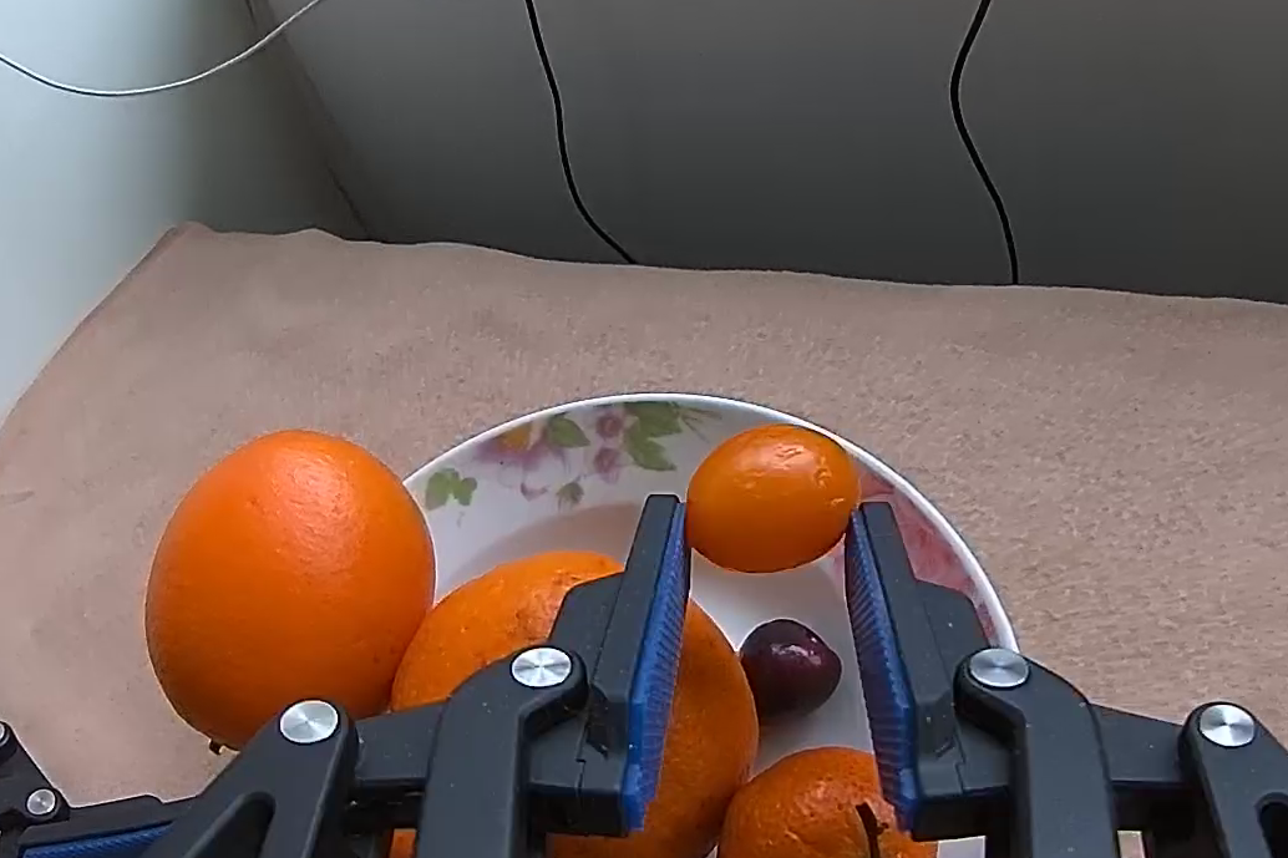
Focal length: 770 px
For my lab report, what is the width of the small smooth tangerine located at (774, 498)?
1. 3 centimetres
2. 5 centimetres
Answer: 1
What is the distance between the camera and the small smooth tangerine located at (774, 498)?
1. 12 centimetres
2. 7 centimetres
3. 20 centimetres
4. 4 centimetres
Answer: 1
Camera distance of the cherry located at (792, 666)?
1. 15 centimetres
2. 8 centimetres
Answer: 1
